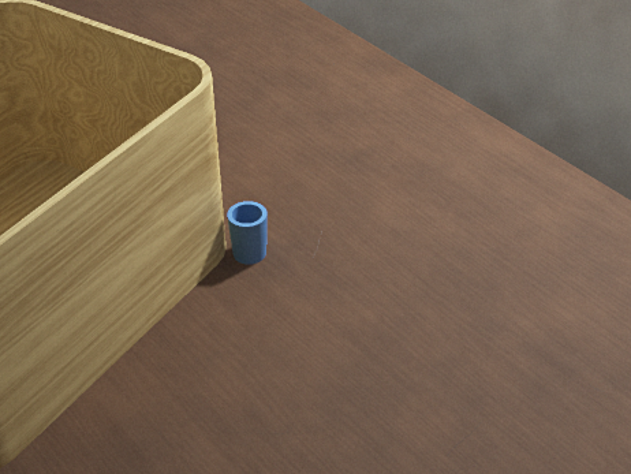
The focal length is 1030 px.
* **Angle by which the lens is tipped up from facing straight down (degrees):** 49
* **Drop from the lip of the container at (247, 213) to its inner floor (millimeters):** 47
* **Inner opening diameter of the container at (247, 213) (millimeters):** 29
